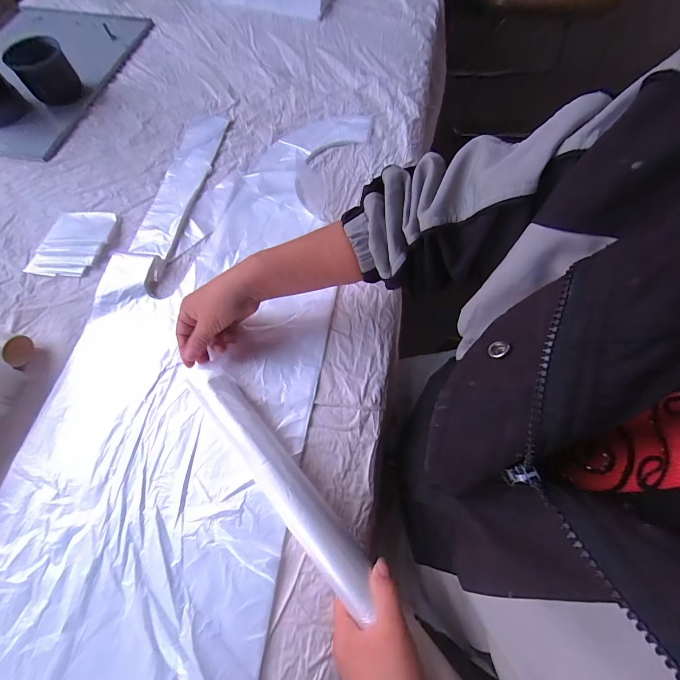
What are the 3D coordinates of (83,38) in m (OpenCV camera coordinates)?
(-0.552, -0.651, 0.708)

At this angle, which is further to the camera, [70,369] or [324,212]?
[324,212]

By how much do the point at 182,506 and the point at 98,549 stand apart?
0.084m

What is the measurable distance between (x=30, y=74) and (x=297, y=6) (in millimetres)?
519

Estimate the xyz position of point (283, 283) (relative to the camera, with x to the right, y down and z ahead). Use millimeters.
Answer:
(-62, -61, 357)

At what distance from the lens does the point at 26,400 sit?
0.398 m

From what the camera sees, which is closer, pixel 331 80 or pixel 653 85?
pixel 653 85

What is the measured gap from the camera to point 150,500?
341mm

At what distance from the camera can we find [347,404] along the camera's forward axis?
0.384 meters

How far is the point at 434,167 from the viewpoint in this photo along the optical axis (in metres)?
0.294

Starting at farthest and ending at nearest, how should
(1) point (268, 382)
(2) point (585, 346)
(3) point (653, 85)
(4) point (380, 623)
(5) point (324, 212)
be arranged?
(5) point (324, 212) → (1) point (268, 382) → (4) point (380, 623) → (3) point (653, 85) → (2) point (585, 346)

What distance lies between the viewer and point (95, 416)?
0.381 m

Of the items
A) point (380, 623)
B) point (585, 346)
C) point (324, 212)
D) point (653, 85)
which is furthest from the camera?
point (324, 212)

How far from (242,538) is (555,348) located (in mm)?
326

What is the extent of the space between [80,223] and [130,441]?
336 millimetres

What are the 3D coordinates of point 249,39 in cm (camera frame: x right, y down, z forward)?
(-18.4, -61.3, 67.0)

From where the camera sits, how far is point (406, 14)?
2.310 ft

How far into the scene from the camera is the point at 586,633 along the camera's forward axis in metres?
0.151

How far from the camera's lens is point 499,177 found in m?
0.230

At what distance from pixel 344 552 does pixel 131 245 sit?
480 mm

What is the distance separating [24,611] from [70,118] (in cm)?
74.7

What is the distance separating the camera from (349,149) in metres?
0.543

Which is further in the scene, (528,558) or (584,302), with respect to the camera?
(528,558)
